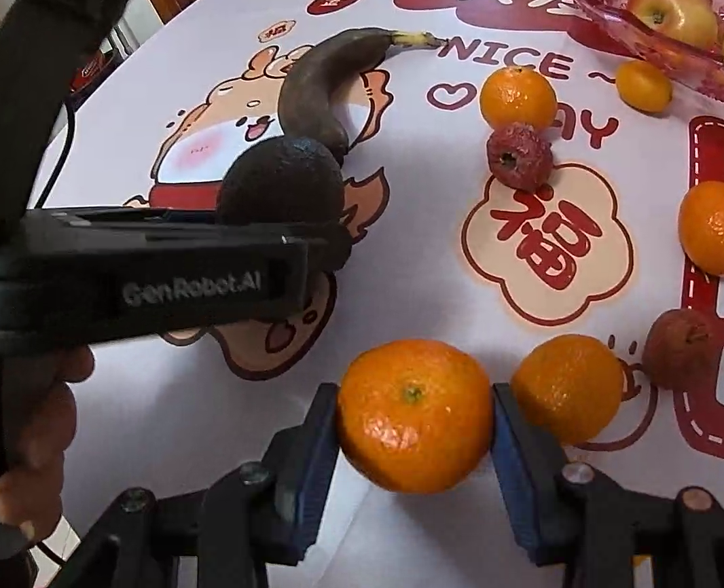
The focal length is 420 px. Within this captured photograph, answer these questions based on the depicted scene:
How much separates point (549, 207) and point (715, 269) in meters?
0.08

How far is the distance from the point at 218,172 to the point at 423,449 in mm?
219

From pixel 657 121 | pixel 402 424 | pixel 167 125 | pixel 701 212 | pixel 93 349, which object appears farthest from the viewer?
pixel 167 125

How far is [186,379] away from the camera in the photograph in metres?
0.19

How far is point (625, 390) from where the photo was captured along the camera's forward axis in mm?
133

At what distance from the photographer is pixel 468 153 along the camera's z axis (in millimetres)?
202

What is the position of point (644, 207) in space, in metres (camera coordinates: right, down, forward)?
(0.134, -0.042, 0.163)

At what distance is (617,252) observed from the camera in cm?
15.8

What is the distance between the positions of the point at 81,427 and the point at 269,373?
136mm

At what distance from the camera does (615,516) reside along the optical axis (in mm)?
58

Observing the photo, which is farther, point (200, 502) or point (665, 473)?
point (665, 473)

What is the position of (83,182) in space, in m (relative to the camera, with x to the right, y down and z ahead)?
(-0.258, -0.098, 0.308)

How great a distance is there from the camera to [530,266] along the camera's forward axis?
16.7 centimetres

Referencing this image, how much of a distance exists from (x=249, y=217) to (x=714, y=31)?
0.916 feet

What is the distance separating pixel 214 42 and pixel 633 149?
1.311ft

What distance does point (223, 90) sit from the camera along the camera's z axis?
297 millimetres

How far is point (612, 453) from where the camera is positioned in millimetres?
125

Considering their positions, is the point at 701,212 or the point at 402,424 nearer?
the point at 402,424

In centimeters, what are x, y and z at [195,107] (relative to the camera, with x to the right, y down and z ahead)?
(-14.1, -15.0, 29.8)

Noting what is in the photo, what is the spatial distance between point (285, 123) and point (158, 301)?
17.4 cm

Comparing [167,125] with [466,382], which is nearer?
[466,382]

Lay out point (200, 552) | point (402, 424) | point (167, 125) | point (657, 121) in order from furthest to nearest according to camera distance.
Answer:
point (167, 125) > point (657, 121) > point (402, 424) > point (200, 552)

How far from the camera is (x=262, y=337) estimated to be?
18.6 cm
